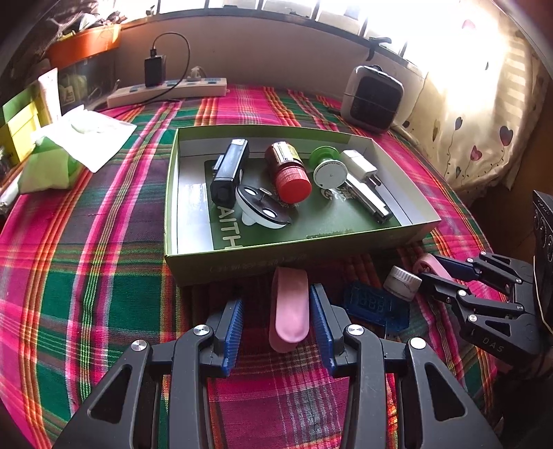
Q: Find the distance between point column 322, row 296 and the camera. In centimeters, please. Roughly is fine.
A: 10 cm.
Q: Judging by depth only, is point column 218, row 101 nearer to the viewer than point column 234, row 53? (yes/no)
A: Yes.
Q: Is point column 107, row 235 or point column 343, row 358 the nearer one?
A: Point column 343, row 358.
Q: Estimate the distance from the camera to point column 141, row 80. In centimeters, please. Roughly is fine.
A: 39 cm.
Q: What's the depth of point column 386, row 219 in this frame in centimeters? Roughly is fine.
A: 19 cm.
Q: For the log: distance between point column 322, row 296 and point column 107, row 235 in centimeters? Roughly is fine.
A: 16 cm.
